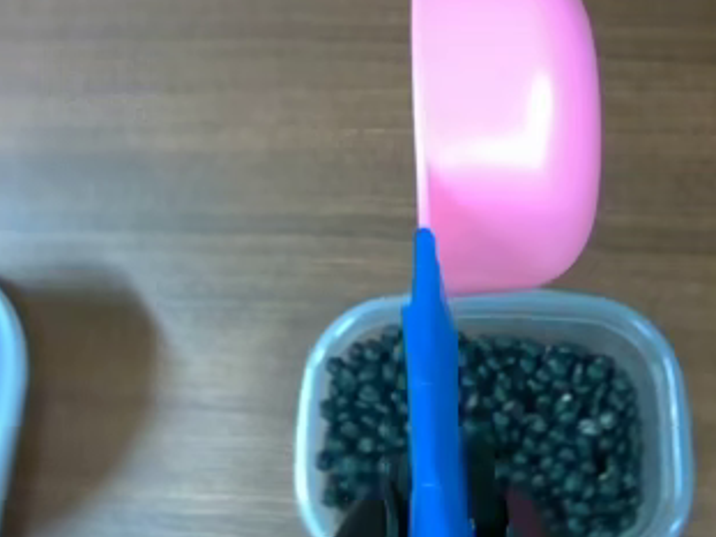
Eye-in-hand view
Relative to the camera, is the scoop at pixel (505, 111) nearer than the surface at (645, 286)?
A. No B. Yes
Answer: B.
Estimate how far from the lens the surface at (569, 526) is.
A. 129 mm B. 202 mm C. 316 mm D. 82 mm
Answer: C.
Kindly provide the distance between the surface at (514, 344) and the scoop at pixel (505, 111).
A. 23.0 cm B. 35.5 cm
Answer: A.
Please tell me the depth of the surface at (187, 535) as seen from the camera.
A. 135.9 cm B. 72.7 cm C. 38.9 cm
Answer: C.
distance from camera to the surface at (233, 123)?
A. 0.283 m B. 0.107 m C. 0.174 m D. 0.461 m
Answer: D.
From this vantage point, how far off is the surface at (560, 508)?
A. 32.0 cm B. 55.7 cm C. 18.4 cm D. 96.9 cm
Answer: A.
